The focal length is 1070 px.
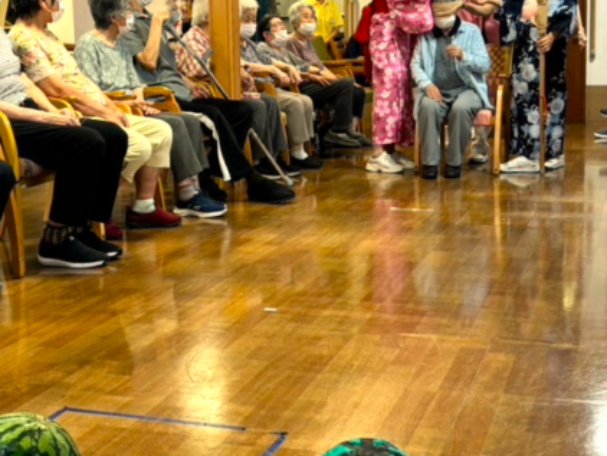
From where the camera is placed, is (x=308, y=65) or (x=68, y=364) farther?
(x=308, y=65)

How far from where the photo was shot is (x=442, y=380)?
2.74m

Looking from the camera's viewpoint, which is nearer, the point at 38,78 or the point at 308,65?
the point at 38,78

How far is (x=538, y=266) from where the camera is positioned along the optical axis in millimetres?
4068

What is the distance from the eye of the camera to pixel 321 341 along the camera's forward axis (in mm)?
3093

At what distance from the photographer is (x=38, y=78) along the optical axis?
177 inches

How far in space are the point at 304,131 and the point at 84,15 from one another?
5.84 metres

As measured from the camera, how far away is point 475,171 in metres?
7.00

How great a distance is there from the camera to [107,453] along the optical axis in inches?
87.7

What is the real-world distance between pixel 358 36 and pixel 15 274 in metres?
6.64

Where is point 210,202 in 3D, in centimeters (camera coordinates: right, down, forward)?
(-46, -13, 531)

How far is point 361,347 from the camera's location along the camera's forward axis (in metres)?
3.04

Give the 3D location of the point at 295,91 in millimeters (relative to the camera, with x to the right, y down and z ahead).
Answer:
(-60, -997, 7749)

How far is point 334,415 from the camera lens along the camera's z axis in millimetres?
2478

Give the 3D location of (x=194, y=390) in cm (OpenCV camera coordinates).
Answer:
(-27, 40, 265)

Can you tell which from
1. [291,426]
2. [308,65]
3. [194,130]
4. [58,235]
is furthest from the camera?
[308,65]

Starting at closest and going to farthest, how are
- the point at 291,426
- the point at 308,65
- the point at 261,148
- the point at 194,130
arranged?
the point at 291,426, the point at 194,130, the point at 261,148, the point at 308,65

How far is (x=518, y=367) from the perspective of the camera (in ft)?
9.31

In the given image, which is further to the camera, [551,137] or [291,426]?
[551,137]

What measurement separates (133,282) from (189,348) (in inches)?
35.8

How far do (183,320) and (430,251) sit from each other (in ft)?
4.62

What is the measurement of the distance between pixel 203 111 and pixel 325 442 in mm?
3564

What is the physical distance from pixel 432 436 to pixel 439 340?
77 centimetres
